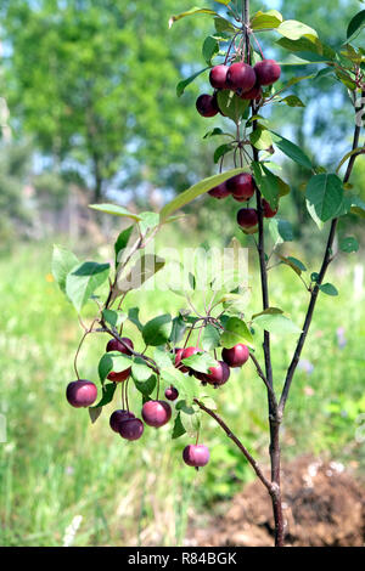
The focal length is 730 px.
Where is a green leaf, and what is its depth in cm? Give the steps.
Position in the image: (197, 191)
Edge pixels: (159, 214), (246, 168)
Apparent span = √((246 − 159)² + (214 − 168)²) = 98 px
Actual span ≈ 7.5 cm
Depth = focal length × actual span / apparent span = 730 × 7.5 / 98 = 55.9 cm
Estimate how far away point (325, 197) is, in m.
0.681
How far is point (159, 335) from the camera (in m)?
0.663
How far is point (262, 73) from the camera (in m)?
0.656
